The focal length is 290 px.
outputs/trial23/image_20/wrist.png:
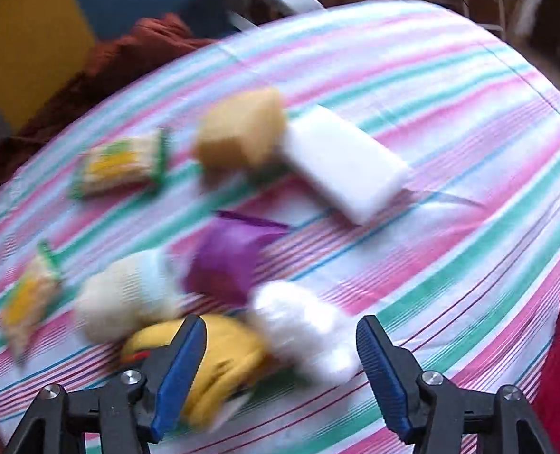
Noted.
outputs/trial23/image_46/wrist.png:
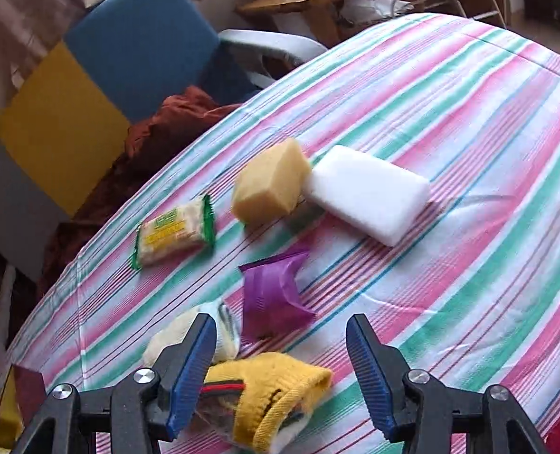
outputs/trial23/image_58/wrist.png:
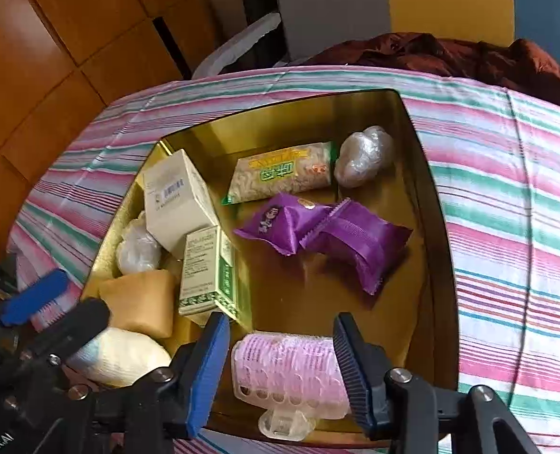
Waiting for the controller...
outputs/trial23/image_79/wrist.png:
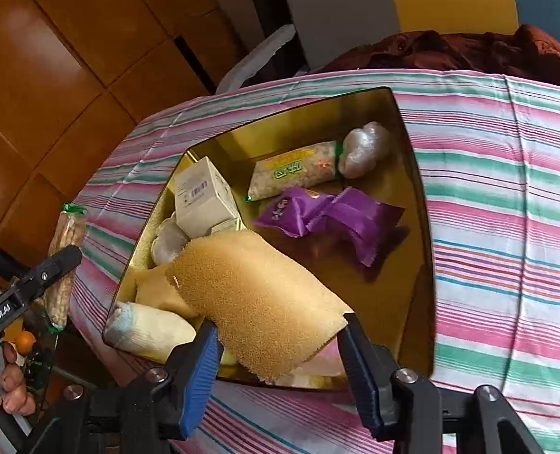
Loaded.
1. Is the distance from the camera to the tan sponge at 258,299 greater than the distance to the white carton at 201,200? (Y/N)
N.
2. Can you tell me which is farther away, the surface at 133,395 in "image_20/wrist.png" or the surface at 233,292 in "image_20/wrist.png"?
The surface at 233,292 in "image_20/wrist.png".
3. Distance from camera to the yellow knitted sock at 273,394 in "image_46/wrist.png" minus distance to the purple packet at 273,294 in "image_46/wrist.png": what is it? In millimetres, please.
-43 millimetres.
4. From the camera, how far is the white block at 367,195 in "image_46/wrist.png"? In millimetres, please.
209 millimetres.
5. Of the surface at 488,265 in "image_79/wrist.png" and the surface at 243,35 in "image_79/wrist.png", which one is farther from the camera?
The surface at 243,35 in "image_79/wrist.png".
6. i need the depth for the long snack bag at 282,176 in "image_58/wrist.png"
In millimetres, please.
258 millimetres.
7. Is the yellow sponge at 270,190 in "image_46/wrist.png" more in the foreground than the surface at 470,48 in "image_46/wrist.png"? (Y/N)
Y.
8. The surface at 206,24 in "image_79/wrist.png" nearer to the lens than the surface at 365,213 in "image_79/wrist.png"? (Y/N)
N.
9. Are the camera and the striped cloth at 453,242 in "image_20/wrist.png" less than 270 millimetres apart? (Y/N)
Y.
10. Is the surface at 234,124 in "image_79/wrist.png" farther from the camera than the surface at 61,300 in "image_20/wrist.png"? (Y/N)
Y.
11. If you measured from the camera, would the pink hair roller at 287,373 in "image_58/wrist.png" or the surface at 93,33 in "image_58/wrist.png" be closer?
The pink hair roller at 287,373 in "image_58/wrist.png".
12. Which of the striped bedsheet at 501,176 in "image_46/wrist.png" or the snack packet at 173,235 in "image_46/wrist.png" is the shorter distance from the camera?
The striped bedsheet.
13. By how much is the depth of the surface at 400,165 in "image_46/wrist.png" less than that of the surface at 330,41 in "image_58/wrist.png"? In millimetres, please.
582 millimetres.
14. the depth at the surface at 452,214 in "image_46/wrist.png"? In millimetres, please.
189 millimetres.
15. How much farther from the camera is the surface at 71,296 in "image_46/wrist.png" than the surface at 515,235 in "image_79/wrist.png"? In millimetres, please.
175 millimetres.
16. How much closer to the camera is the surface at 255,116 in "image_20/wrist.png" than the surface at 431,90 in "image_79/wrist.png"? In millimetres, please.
129 millimetres.
